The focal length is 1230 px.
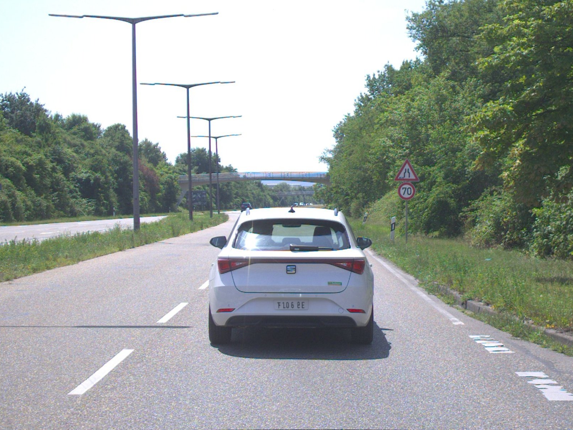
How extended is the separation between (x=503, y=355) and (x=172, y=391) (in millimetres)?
3925

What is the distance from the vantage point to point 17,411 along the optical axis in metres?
9.03

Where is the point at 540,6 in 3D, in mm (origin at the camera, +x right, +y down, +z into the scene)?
(4701, -3813, 22585)

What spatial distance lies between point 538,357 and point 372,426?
13.9ft

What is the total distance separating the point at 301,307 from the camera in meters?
11.5

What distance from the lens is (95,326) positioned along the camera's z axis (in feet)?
49.8

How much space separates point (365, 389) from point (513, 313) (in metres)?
5.36

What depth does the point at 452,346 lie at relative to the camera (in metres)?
13.1

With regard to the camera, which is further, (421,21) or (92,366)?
(421,21)

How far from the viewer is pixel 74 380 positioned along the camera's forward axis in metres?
10.5

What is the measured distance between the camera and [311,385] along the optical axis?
10.3 meters

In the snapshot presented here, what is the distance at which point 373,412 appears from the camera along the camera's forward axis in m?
8.90

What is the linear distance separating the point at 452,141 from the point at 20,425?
4441cm

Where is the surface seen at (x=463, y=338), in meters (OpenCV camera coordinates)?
(2.03, 1.40, 14.05)

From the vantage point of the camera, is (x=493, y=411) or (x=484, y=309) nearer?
(x=493, y=411)

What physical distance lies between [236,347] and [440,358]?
201 cm

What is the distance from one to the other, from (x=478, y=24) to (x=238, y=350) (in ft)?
151

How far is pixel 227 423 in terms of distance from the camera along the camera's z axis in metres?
8.48

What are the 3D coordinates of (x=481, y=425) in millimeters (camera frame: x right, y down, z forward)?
(1333, 1430, 8390)

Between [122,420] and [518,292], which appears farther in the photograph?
[518,292]

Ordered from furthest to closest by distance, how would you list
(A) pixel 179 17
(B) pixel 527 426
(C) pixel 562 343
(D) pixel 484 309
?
1. (A) pixel 179 17
2. (D) pixel 484 309
3. (C) pixel 562 343
4. (B) pixel 527 426

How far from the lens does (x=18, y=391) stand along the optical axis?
9.98 m

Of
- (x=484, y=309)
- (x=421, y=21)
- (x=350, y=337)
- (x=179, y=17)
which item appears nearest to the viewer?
(x=350, y=337)
